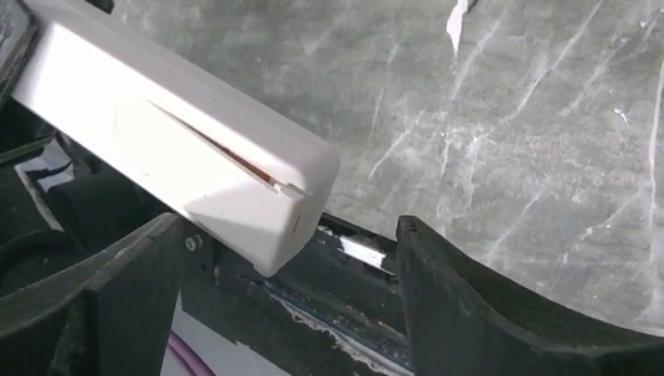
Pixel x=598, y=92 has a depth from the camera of 208 millimeters.
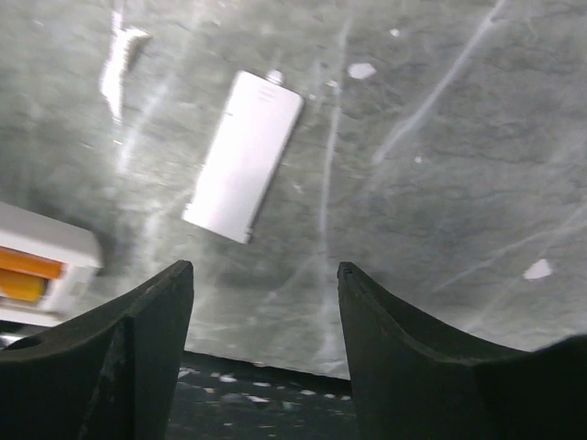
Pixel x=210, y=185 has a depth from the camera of 153 millimeters.
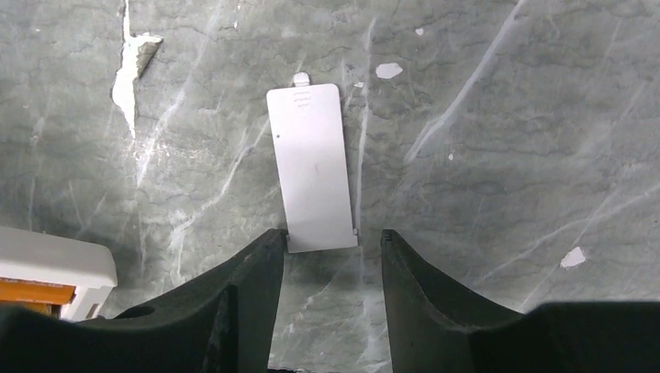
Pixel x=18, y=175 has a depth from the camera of 146 millimeters.
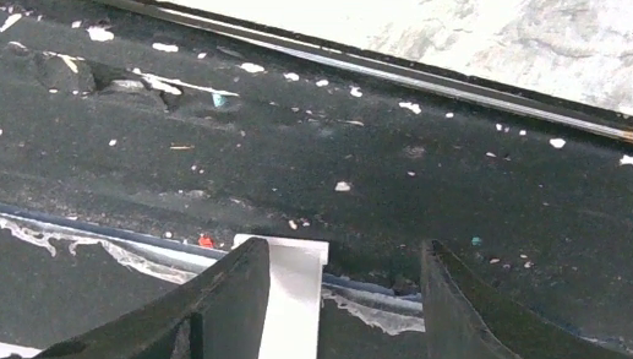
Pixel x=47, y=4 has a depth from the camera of 139 millimeters.
